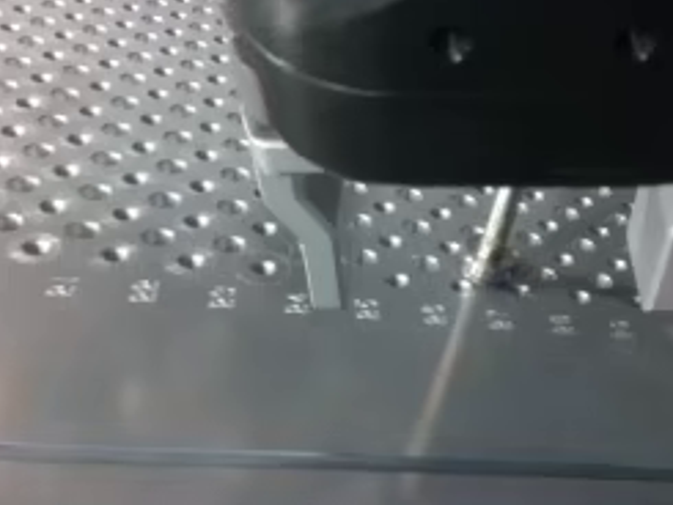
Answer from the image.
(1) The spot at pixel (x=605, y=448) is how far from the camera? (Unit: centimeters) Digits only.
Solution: 20.6
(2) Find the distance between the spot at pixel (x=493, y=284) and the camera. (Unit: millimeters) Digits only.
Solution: 256
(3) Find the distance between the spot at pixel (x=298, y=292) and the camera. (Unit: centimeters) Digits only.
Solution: 23.9
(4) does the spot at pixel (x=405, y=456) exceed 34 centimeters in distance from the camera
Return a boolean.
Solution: False
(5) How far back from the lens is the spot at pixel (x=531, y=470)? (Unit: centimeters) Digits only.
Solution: 19.7
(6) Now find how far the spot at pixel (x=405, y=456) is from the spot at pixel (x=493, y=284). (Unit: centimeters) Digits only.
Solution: 7.9
